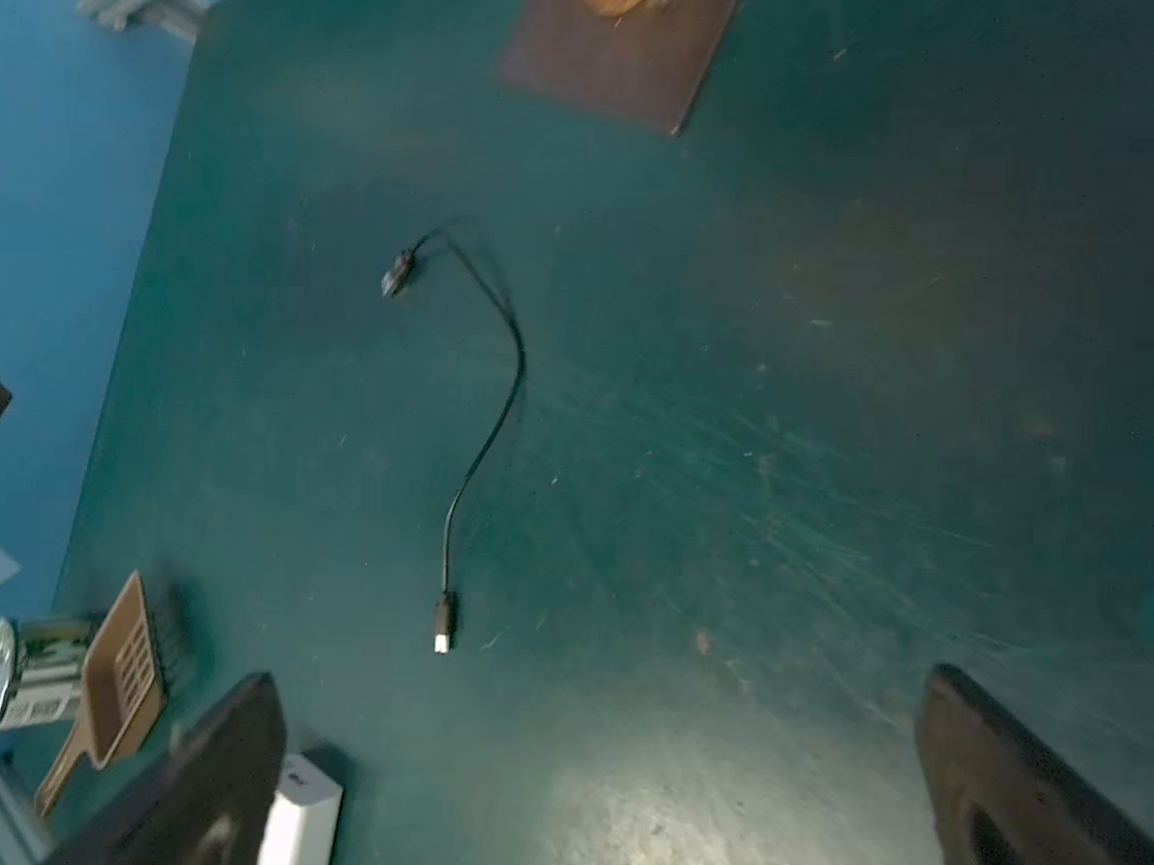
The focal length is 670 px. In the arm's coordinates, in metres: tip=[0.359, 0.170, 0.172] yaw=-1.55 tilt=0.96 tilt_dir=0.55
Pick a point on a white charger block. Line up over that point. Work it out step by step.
White charger block: at (294, 857)
Going straight down, the gripper lands at: (892, 646)
Gap right in the image ≈ -0.282 m
Gap up in the image ≈ -0.102 m
Image right, in the arm's axes = (cos(yaw), sin(yaw)) = (cos(-1.55), sin(-1.55)) = (0.021, -1.000)
Image up, in the arm's axes = (-sin(yaw), cos(yaw)) = (1.000, 0.021)
Move = gap right × image right + gap up × image up = -0.282 × (0.021, -1.000) + (-0.102) × (1.000, 0.021) = (-0.108, 0.280) m
Target = tip + move = (0.359, 0.170) + (-0.108, 0.280) = (0.251, 0.450) m
Length of the move = √((-0.108)² + 0.280²) = 0.300 m
Lined up before the move (within 0.02 m)? 0.300 ≥ 0.02, so no
